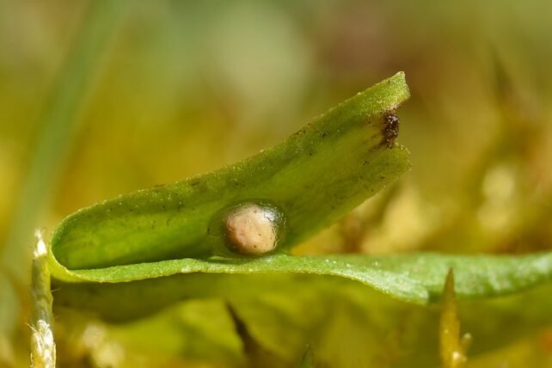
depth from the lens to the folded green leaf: 3.6 cm
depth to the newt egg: 3.6 cm
